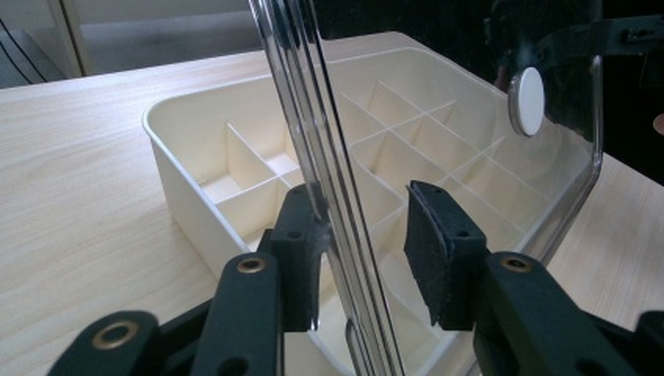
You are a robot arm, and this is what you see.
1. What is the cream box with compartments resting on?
A light wood-look surface
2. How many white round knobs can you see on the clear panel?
One
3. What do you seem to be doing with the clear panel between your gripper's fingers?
Opening or closing the box's lid
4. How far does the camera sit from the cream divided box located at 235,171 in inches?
10 inches
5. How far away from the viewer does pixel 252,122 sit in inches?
10 inches
